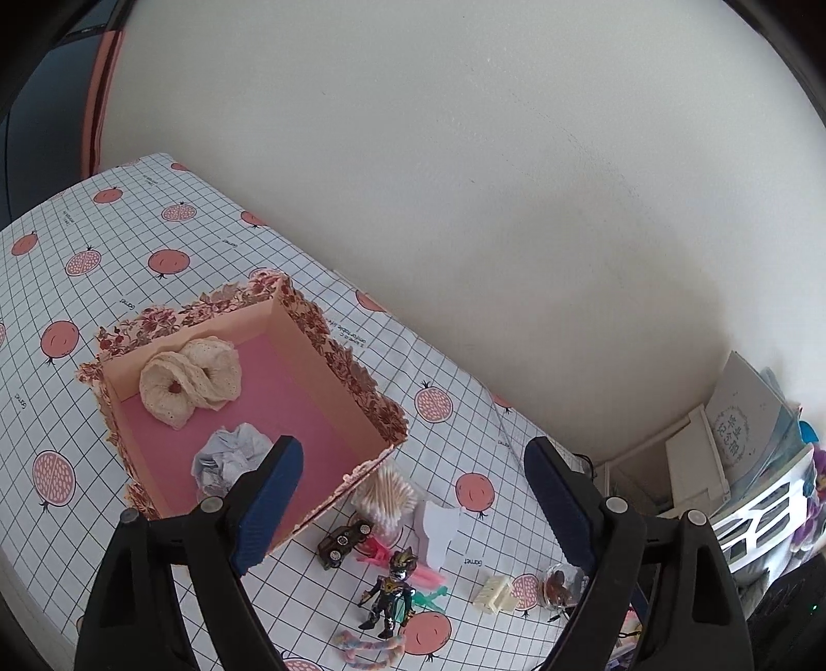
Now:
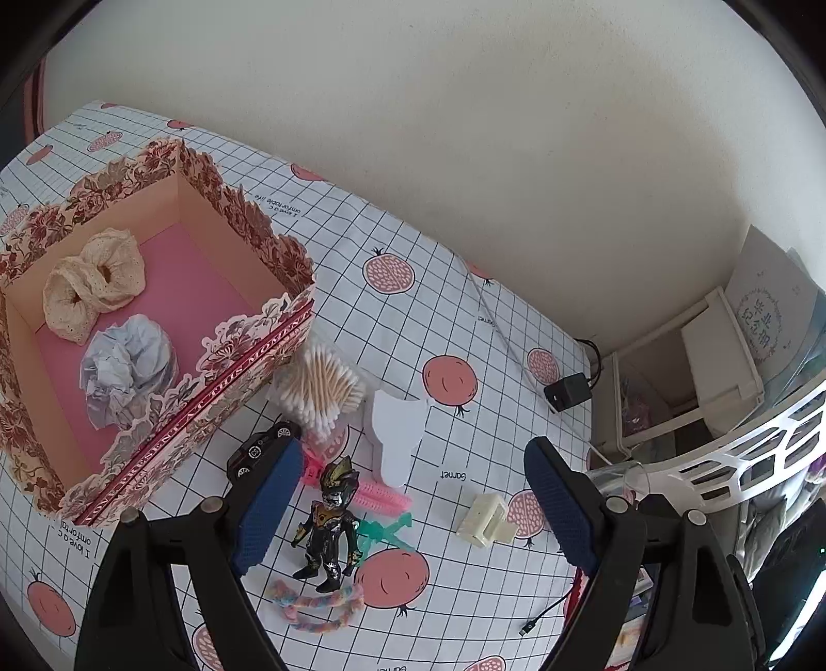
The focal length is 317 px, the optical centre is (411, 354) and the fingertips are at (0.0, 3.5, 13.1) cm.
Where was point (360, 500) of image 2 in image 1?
[411, 576]
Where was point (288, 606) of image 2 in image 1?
[351, 649]
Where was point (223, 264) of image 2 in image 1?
[311, 388]
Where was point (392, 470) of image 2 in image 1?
[433, 557]
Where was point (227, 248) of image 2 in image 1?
[320, 379]
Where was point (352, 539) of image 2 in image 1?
[408, 602]
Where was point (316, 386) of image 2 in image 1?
[386, 496]
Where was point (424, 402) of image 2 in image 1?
[456, 509]
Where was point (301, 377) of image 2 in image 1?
[376, 488]
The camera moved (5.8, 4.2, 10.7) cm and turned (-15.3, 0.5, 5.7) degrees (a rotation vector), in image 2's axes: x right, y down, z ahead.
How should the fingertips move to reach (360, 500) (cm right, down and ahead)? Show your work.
Match in image 1: (411, 576)
Lens distortion: too large to triangulate
Depth by eye ≈ 22.9 cm
Right of the camera ≈ -4.0 cm
Down from the camera ≈ 11.5 cm
Offset = (right, down, depth) - fingertips = (-4.0, 11.5, 22.9) - (0.0, 3.5, 13.1) = (-4.0, 8.0, 9.8) cm
Between the fingers? no
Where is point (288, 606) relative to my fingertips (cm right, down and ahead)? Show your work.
Match in image 1: (351, 649)
Lens distortion: too large to triangulate
Depth by eye ≈ 17.0 cm
Right of the camera ≈ -9.3 cm
Down from the camera ≈ 19.1 cm
Offset = (right, down, depth) - fingertips = (-9.3, 19.1, 17.0) - (0.0, 3.5, 13.1) = (-9.3, 15.6, 3.9) cm
Between the fingers? no
